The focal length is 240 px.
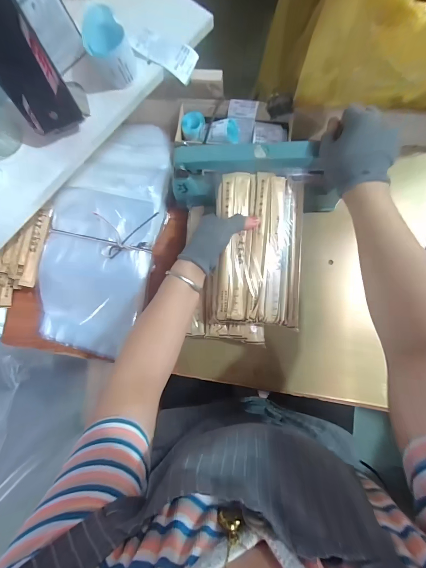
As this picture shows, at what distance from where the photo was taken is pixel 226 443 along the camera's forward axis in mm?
269

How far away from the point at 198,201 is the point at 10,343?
0.49 metres

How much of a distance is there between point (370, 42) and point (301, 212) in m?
0.22

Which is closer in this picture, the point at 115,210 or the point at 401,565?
the point at 401,565

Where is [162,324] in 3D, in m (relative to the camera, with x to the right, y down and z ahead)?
(-0.070, 0.056, 0.331)

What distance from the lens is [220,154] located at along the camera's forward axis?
1.291ft

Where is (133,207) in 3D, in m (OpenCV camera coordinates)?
(-0.149, -0.141, 0.442)

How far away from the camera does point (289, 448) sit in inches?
10.45

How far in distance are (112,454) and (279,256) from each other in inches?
12.80

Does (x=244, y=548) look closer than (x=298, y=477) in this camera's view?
Yes

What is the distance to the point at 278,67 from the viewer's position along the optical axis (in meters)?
0.86

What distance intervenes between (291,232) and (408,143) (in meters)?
0.32

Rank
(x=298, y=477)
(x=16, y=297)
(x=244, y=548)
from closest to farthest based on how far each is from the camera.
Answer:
(x=244, y=548) → (x=298, y=477) → (x=16, y=297)

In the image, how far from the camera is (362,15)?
0.30 meters

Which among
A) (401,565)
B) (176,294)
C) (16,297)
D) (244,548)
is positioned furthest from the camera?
(16,297)

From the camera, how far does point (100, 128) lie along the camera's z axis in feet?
1.30

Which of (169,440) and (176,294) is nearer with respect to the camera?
(176,294)

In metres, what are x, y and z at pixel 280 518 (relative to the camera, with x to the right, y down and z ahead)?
(0.055, 0.193, 0.196)

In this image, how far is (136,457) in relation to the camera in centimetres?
23.7

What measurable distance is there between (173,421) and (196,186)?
1.516ft

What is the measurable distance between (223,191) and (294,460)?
1.188 ft

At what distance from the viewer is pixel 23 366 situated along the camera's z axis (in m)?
0.52

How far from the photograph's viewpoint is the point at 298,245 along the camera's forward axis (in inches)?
15.29
